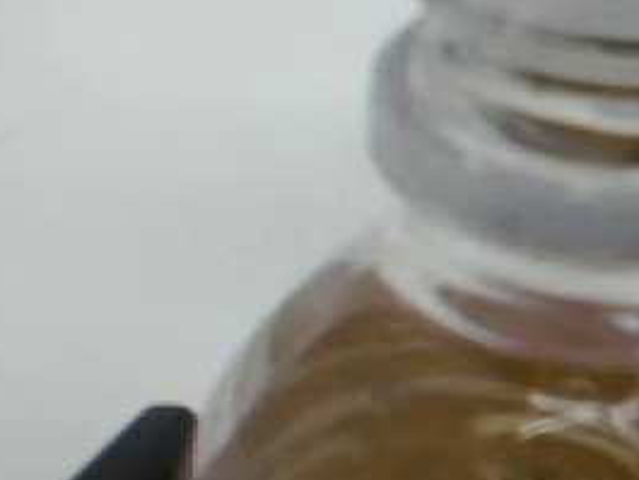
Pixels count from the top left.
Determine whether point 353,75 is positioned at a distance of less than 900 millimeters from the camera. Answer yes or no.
Yes
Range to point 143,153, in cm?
44.9 centimeters
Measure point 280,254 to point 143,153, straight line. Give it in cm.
8.3 centimeters
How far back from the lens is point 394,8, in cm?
57.1 centimeters
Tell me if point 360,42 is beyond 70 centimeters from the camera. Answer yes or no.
No
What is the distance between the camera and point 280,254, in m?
0.396 meters
